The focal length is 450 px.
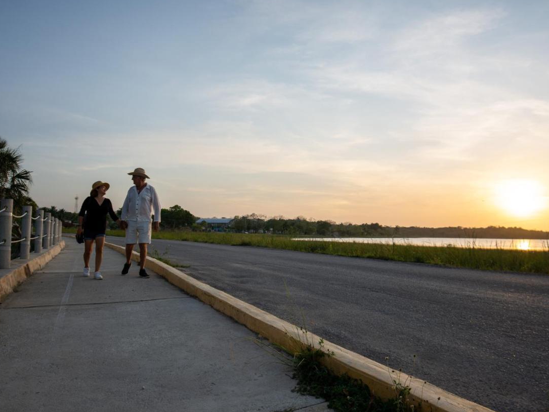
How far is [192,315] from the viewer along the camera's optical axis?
527 cm

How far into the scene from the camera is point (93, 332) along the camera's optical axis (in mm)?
4528

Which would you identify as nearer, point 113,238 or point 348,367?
point 348,367

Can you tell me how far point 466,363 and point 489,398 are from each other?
31.9 inches

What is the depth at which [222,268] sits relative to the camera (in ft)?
38.6

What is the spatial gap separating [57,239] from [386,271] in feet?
44.9

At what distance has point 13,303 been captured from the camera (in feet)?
19.3

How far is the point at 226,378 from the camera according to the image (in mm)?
3318

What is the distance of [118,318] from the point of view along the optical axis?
5.14 meters

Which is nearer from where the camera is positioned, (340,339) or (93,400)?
(93,400)

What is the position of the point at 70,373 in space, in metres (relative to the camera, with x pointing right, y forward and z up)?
(-1.56, 3.42, -1.28)

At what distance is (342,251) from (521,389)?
55.6 feet

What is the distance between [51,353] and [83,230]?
494 centimetres

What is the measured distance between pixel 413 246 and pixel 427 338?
46.1ft

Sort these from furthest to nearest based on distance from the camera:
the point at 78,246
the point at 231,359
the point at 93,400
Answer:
the point at 78,246 > the point at 231,359 > the point at 93,400

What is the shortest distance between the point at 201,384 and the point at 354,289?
5331mm

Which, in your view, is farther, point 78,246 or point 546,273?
point 78,246

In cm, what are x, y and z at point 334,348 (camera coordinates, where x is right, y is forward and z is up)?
(48, 356, -113)

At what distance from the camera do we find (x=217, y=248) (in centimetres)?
2303

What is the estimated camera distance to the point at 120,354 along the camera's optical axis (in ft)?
12.7

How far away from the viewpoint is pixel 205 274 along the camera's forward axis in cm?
1014

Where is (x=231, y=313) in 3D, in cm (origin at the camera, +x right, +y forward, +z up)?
(-49, 511, -122)

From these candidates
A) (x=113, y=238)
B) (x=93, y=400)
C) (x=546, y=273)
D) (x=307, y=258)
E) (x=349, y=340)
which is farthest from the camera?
(x=113, y=238)
